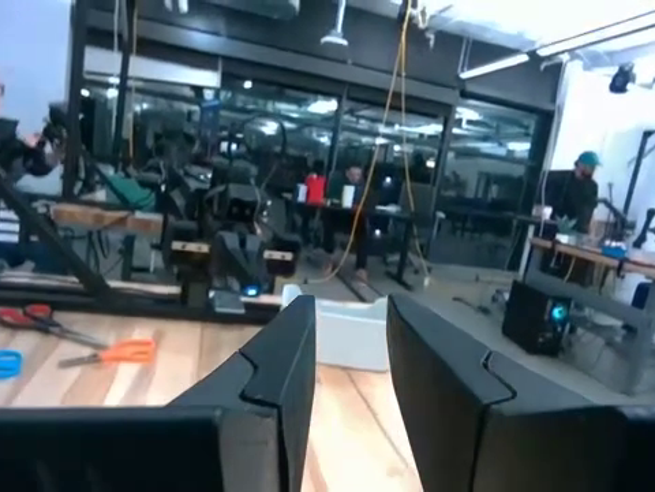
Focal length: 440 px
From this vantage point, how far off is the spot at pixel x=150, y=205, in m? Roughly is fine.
Roughly 1.86 m
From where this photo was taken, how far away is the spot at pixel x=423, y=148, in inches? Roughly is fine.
Roughly 199 in
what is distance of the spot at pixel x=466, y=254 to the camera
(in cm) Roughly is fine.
Roughly 513 cm
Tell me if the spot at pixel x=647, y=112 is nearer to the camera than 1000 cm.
Yes
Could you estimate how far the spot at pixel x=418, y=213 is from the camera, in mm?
Roughly 5055 mm
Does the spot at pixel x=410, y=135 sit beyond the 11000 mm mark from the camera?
No
